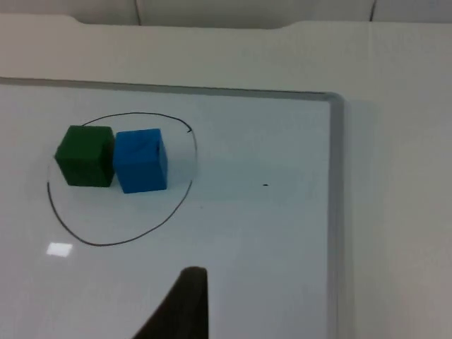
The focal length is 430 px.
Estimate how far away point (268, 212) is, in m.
0.457
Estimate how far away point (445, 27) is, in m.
0.669
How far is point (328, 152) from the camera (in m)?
0.509
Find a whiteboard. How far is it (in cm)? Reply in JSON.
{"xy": [255, 222], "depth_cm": 45.1}
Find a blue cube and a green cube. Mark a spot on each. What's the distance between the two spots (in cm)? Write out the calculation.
Blue cube: at (140, 162), depth ≈ 44.5 cm
Green cube: at (83, 157), depth ≈ 46.0 cm
Gap in the image plane ≈ 6.3 cm
Depth gap = 46.0 − 44.5 = 1.5 cm
Total distance = √(gap in the image plane² + depth gap²) = √(6.3² + 1.5²) = 6.5 cm
